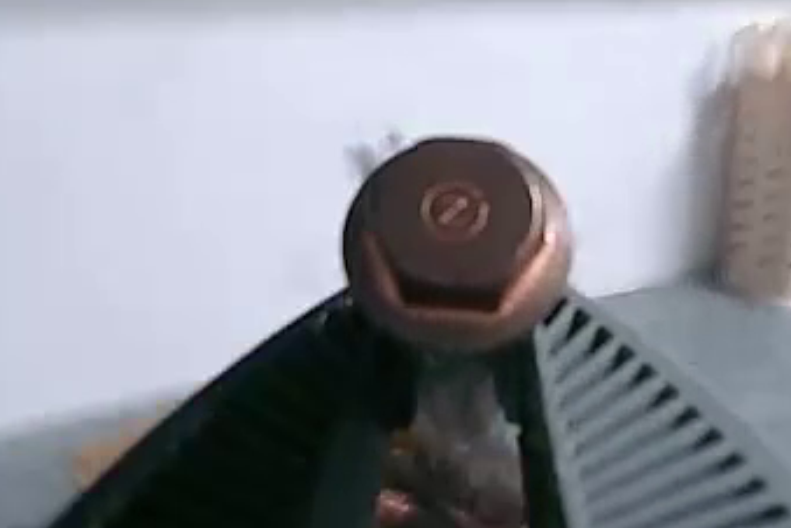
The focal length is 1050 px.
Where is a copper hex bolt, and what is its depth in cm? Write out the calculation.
Location: (432, 248)
Endpoints: (457, 139), (457, 349)
Span in the image = 349 - 139 = 210 px
True span ≈ 2.3 cm
Distance from the camera = focal length · true span / span in the image = 1050 · 2.3 / 210 = 11.5 cm
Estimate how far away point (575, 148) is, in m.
0.681
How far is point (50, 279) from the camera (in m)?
0.523
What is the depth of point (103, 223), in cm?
53.0
